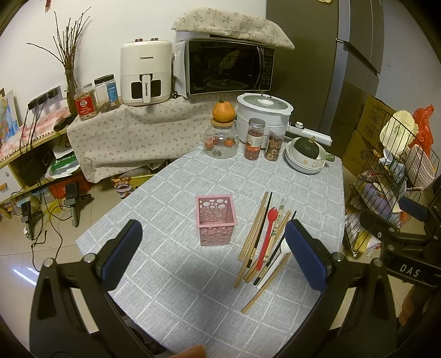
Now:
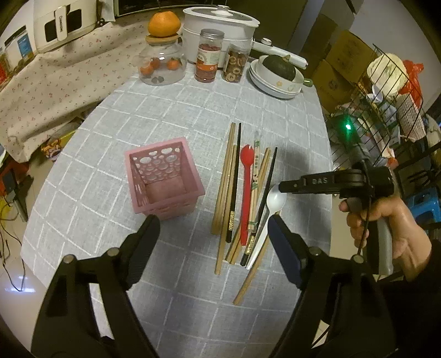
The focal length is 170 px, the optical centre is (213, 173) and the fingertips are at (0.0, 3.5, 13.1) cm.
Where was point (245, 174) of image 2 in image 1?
[269, 226]
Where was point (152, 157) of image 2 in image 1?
[210, 203]
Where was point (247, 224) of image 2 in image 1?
[263, 256]
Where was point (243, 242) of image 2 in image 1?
[258, 269]
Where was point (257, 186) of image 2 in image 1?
[275, 235]
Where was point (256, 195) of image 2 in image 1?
[273, 240]
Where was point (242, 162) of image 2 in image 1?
[268, 218]
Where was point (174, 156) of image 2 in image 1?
[223, 205]
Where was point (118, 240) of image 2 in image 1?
[171, 251]
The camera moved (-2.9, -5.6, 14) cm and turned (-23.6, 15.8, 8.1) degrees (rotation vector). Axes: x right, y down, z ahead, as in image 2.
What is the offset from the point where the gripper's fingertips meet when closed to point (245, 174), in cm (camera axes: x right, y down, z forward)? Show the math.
In image 1: (269, 226)
Lens distortion: too large to triangulate
Estimated depth ~ 29.8 cm
Right of the camera ~ 5.8 cm
Down from the camera ~ 0.2 cm
From the fingertips = (right, down, depth) - fingertips = (5.8, 0.2, 29.8) - (0.0, 3.5, 13.1) = (5.8, -3.3, 16.7) cm
Would the fingertips close on that exact spot? no
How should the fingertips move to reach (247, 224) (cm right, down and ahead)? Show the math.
In image 1: (263, 256)
Lens distortion: too large to triangulate
Estimated depth ~ 25.4 cm
Right of the camera ~ 5.4 cm
Down from the camera ~ 7.9 cm
From the fingertips = (right, down, depth) - fingertips = (5.4, 7.9, 25.4) - (0.0, 3.5, 13.1) = (5.4, 4.4, 12.3) cm
Would the fingertips close on that exact spot? no
